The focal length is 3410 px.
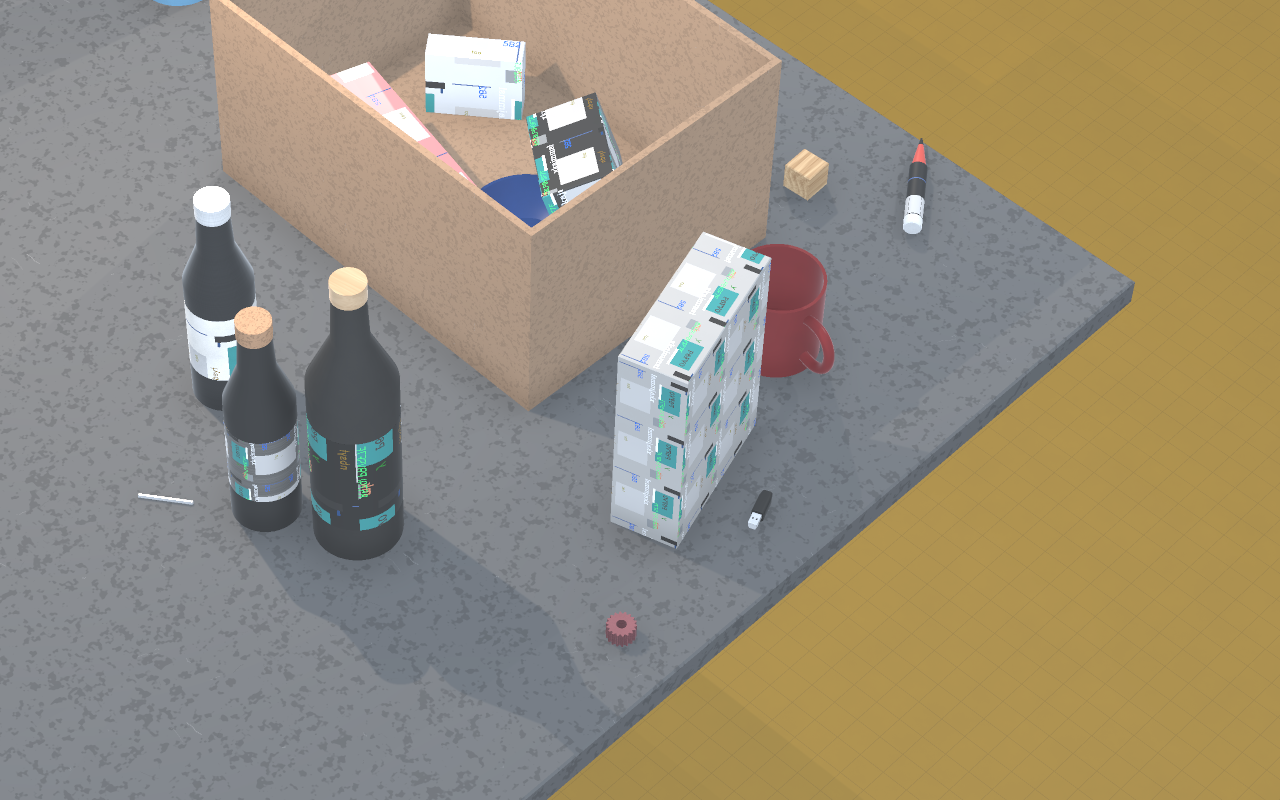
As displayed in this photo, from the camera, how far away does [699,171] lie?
2.92m

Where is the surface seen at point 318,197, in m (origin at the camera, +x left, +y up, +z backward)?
(0.284, 0.179, -3.009)

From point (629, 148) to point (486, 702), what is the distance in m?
0.64

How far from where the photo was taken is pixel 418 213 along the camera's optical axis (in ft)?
9.49

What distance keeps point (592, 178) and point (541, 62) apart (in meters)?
0.29

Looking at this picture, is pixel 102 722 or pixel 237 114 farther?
pixel 237 114

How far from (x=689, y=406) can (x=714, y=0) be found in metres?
1.56

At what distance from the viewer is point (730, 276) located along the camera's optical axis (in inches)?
108.85

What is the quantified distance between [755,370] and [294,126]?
463 mm

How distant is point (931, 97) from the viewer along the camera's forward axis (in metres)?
4.10

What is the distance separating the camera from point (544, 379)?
115.36 inches

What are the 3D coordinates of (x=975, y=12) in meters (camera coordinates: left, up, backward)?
(-0.414, 0.478, -4.198)

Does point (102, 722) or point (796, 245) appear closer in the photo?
point (102, 722)

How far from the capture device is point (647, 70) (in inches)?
120.71

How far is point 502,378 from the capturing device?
2943 mm

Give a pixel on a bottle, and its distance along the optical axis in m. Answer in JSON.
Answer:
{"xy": [261, 430], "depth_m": 2.746}

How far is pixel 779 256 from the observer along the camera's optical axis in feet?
9.76

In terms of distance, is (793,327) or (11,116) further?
(11,116)
